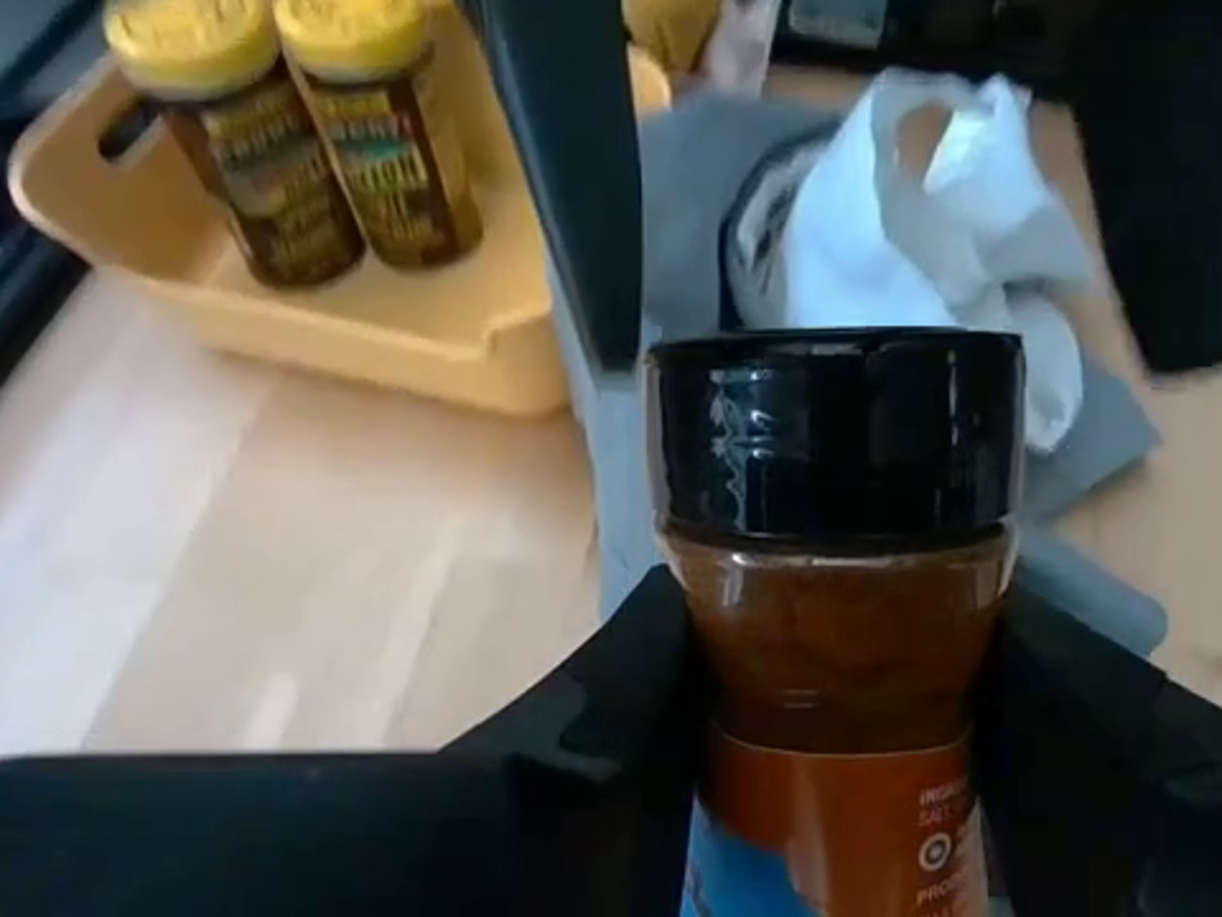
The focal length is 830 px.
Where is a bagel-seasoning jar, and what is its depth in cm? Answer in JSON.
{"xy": [833, 434], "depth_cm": 8.0}
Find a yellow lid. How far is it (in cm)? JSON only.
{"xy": [194, 47], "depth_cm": 26.3}
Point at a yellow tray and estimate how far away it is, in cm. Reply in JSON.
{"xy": [329, 332], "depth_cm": 28.7}
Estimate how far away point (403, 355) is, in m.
0.289
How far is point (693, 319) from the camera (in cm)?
23.8
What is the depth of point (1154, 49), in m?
0.096
